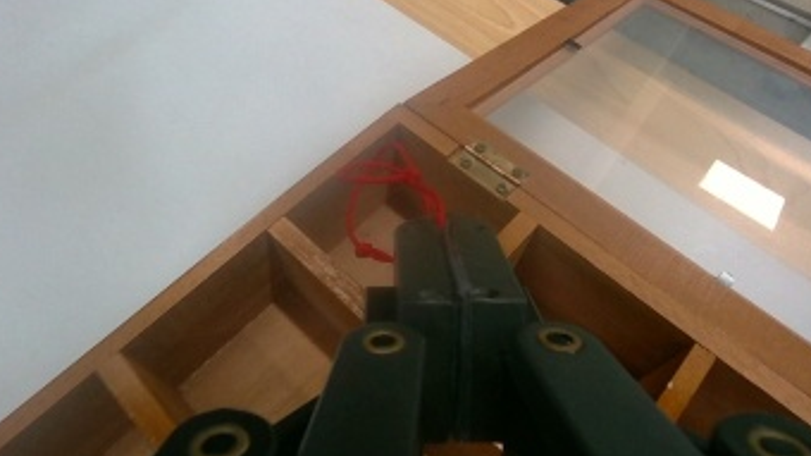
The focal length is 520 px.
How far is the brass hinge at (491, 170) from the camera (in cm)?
18.8
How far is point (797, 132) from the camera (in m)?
0.26
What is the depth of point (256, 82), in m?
0.27
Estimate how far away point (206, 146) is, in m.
0.25
